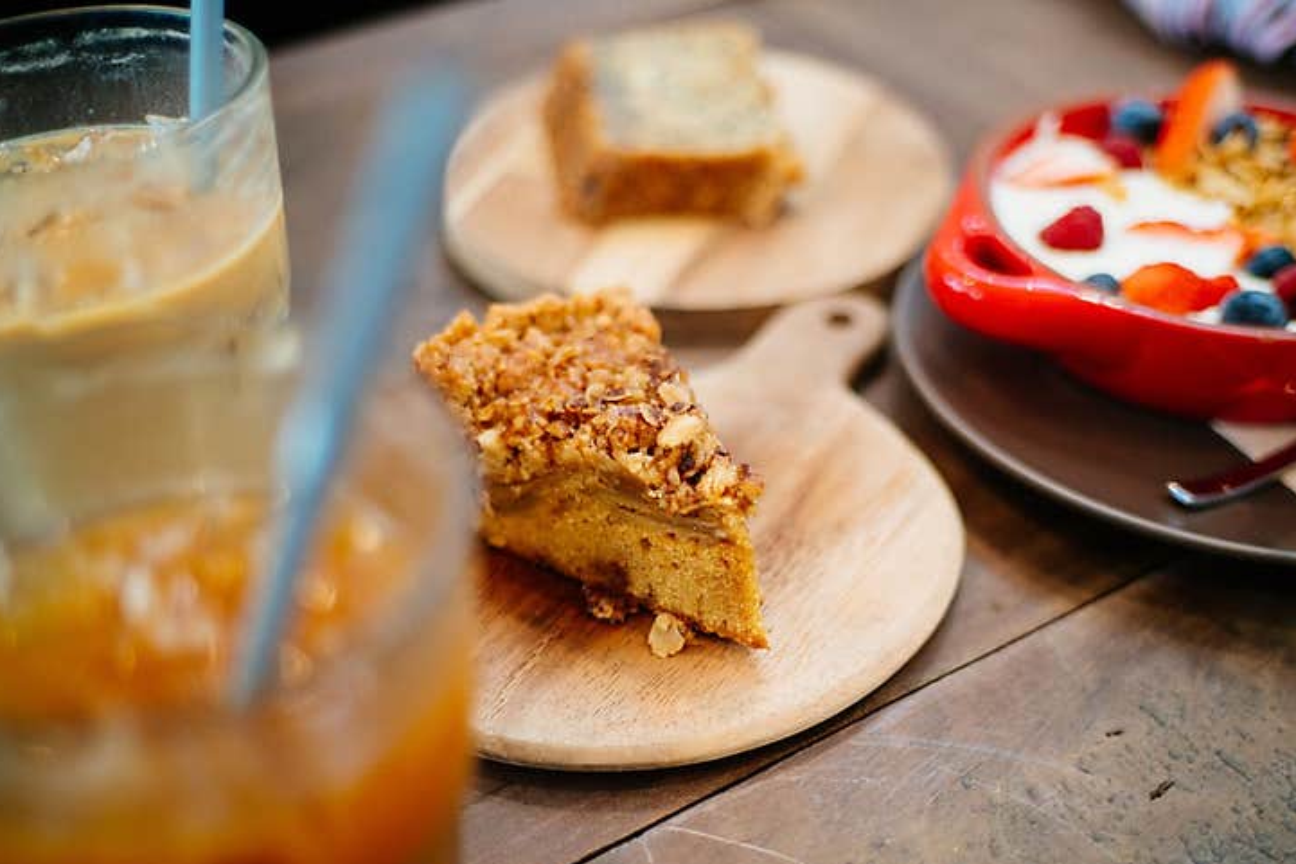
Euclidean the gray ceramic plate at [1109, 446]–the spot at [1266, 523]:
2 inches
depth of the gray ceramic plate:
26 inches
the red ceramic bowl range from camera:
25 inches
depth order the blue drinking straw at [351, 338] vs the spot at [576, 811] - farther:
the spot at [576, 811]
larger camera distance the spot at [1266, 523] or the spot at [694, 243]:
the spot at [694, 243]
the red ceramic bowl at [1165, 338] to the blue drinking straw at [351, 338] dist:
11 inches
